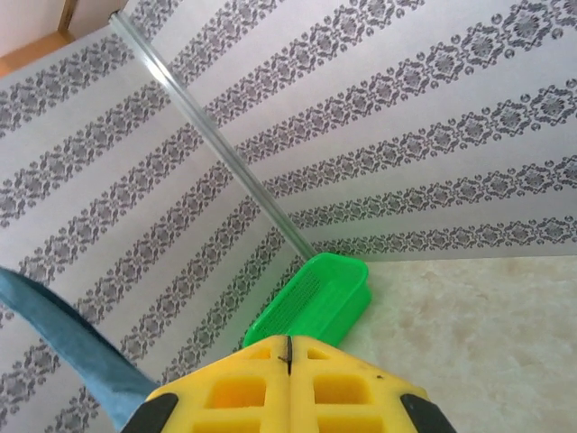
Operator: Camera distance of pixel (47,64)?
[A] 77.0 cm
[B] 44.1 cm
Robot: [A]
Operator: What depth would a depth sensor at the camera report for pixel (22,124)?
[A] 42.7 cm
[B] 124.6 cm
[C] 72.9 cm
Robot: [C]
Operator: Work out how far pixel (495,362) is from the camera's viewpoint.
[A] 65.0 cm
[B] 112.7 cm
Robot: [A]
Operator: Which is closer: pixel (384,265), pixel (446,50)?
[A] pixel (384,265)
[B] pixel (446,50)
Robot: [B]
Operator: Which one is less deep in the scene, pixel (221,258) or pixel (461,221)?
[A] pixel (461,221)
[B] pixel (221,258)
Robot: [A]
